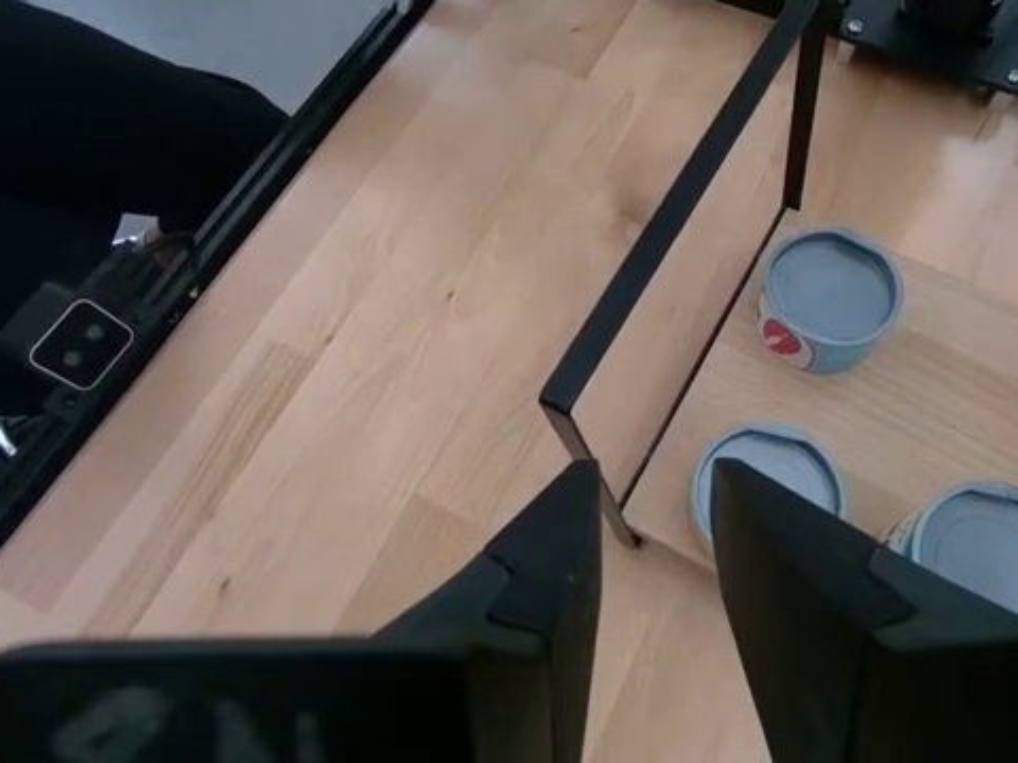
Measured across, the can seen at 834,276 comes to 6.5 centimetres.
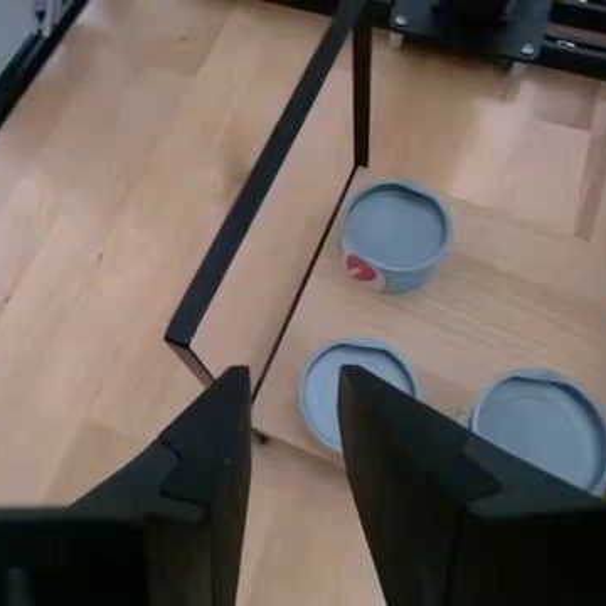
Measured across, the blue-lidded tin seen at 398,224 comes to 6.3 centimetres.
